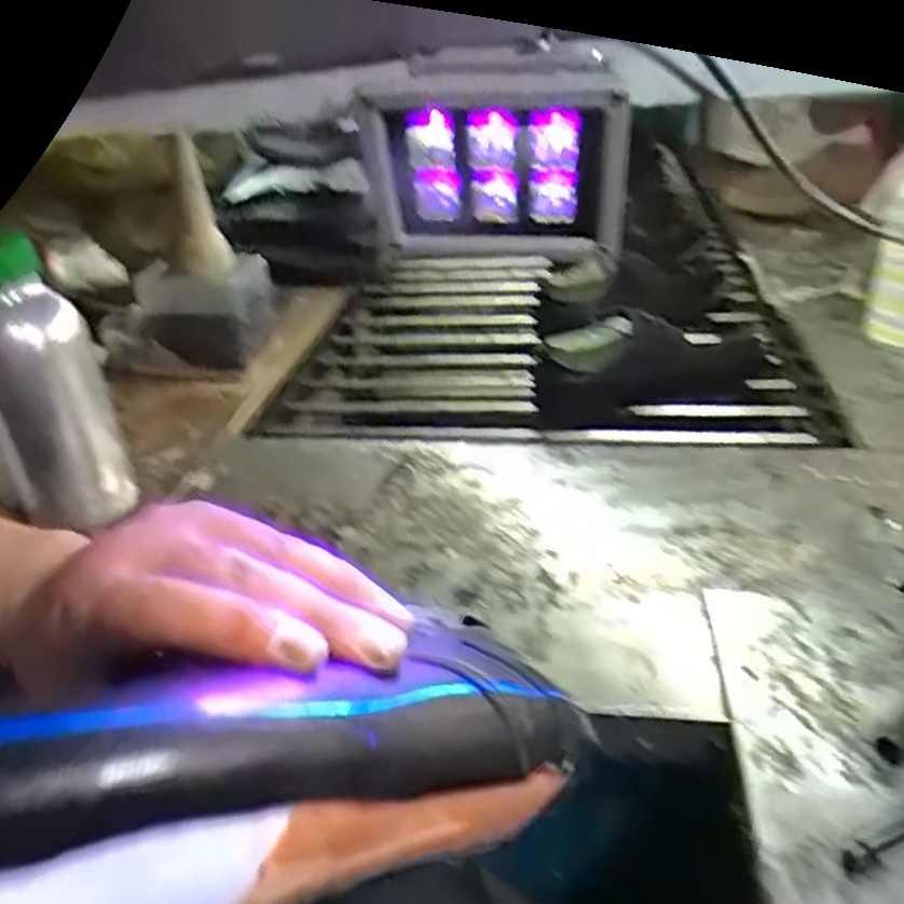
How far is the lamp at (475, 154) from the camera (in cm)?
37.4
